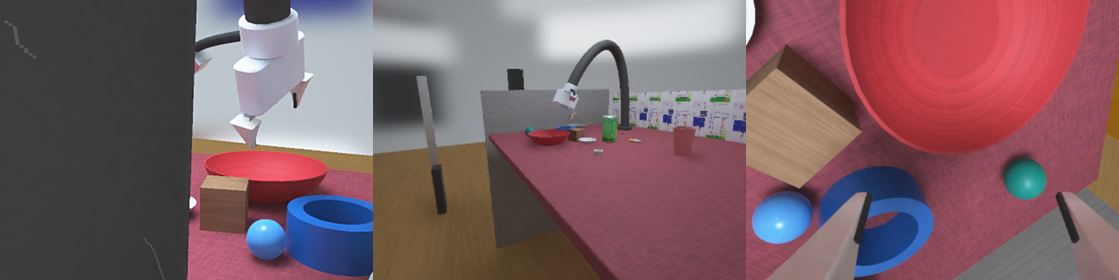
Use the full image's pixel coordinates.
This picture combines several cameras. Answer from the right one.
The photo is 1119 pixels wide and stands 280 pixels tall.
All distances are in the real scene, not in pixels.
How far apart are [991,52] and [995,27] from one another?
22 millimetres

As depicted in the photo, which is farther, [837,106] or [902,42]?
[902,42]

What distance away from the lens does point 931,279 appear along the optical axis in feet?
1.384

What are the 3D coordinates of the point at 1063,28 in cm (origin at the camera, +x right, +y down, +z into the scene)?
(11.7, -9.9, 20.2)

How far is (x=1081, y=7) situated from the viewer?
0.185m

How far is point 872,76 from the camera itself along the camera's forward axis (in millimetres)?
173

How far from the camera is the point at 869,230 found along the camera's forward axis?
0.957 feet

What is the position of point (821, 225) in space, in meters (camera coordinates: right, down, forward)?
(-0.099, 0.077, 0.223)

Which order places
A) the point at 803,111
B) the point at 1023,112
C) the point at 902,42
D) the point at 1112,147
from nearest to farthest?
the point at 803,111, the point at 902,42, the point at 1023,112, the point at 1112,147

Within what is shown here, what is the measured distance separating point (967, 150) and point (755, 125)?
5.97 inches

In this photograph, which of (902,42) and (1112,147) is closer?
(902,42)

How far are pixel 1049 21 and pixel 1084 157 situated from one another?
0.305 meters

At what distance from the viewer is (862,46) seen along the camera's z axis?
15.9 cm

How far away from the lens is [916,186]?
25.9cm

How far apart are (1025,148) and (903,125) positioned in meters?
0.210

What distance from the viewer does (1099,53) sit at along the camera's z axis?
28.7 cm

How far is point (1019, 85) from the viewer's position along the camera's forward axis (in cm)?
23.3
